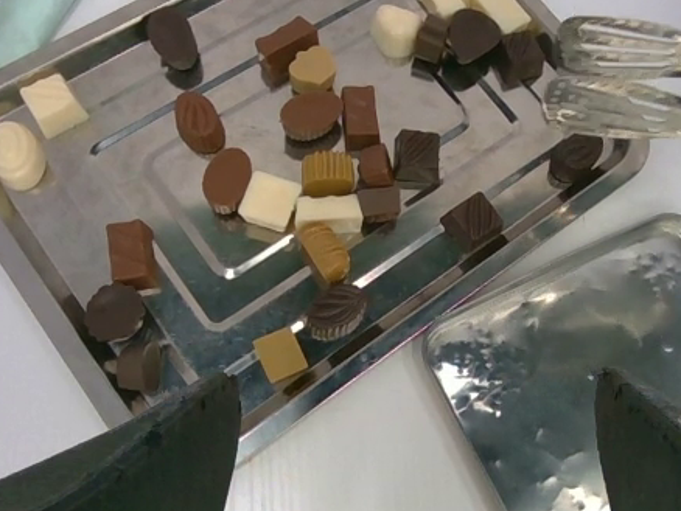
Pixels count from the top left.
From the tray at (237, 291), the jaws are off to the right as seen in the photo.
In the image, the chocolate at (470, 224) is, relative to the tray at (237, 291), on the right.
